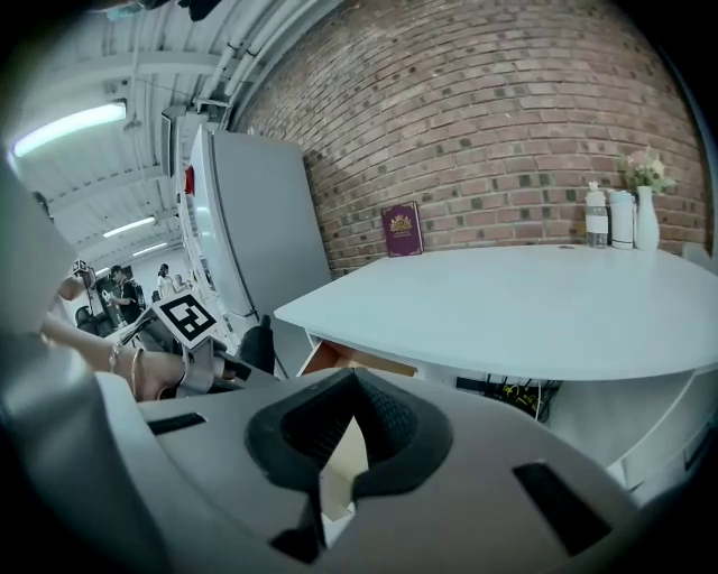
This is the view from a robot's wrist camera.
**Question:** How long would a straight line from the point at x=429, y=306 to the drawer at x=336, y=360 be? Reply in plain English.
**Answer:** I get 36.4 cm.

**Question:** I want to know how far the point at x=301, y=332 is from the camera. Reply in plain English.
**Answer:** 84.7 cm or so.

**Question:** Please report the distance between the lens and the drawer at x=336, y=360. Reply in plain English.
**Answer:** The drawer at x=336, y=360 sits about 50.0 cm away.

